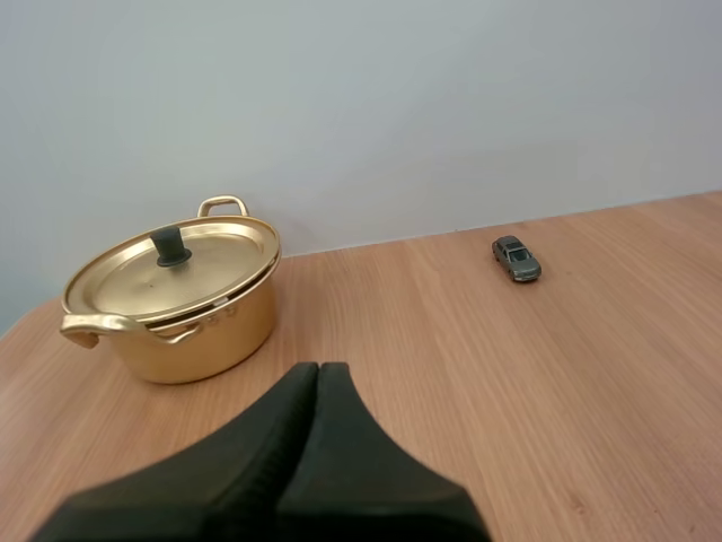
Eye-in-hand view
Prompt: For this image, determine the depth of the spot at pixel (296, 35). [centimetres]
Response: Approximately 39.5 cm.

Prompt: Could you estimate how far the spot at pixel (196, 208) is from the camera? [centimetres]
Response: Approximately 46.9 cm.

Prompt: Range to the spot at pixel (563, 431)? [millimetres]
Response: Approximately 259 mm.

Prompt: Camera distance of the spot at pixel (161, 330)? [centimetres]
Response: Approximately 29.0 cm.

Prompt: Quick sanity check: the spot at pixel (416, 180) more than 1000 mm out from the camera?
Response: No.

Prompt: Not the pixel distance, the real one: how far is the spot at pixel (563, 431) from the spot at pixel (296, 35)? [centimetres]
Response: Approximately 38.3 cm.

